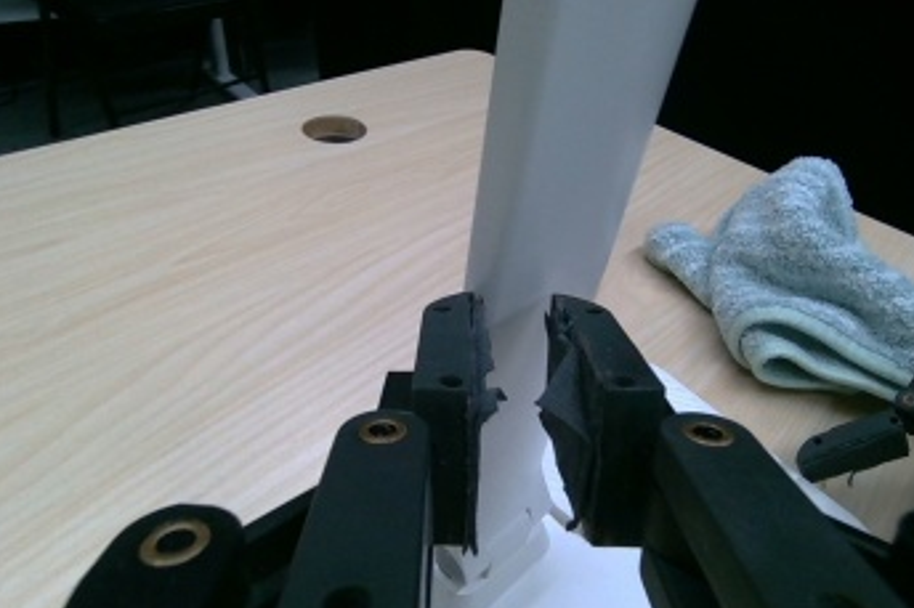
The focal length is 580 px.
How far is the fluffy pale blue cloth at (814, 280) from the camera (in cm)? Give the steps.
True size: about 7.7 cm
Opposite edges: (731, 350), (860, 243)
Size in the image = sqrt((860 - 731)^2 + (350 - 243)^2) = 168 px
Distance from the camera = focal length * true size / size in the image = 580 * 7.7 / 168 = 26.6 cm
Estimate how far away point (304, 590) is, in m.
0.048
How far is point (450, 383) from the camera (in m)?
0.079
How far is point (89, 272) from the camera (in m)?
0.297
